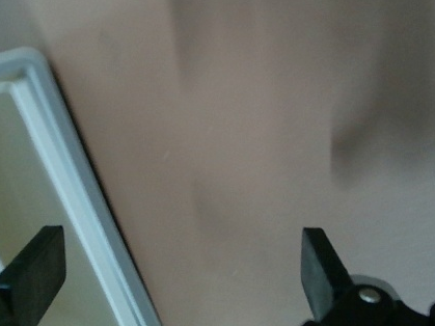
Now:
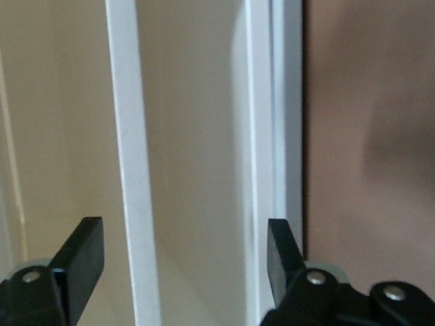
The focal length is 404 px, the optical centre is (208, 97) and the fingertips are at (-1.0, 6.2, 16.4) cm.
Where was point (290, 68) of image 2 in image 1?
[71, 144]
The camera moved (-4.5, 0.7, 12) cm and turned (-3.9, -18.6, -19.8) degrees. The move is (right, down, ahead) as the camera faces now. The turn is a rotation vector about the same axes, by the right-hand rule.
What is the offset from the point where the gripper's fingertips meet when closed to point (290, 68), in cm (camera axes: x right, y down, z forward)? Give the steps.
In image 1: (71, 144)
Lens distortion: small
With the camera's turn undone = (71, 144) rotated by (3.9, 18.6, 19.8) degrees = (202, 90)
Parallax in x = 202 - 290 = -88 px
Pixels from centre = 202 - 208 = -6 px
Depth = (focal length * move right - pixels from centre * move ahead) / parallax = (404 * (-4.5) - (-6) * 12) / (-88) = (-1818 - (-72)) / (-88) = -1746 / (-88) = 19.8 cm
Right of the camera = (x - centre x) * depth / focal length = (290 - 208) * 19.8 / 404 = 4.0 cm
Down from the camera = (y - centre y) * depth / focal length = (68 - 97) * 19.8 / 404 = -1.4 cm
From the fingertips = (right, down, depth) - fingertips = (4.0, -1.4, 19.8) - (-1.0, 6.2, 16.4) = (5.0, -7.6, 3.4) cm
Is that point where the fingertips would close? no
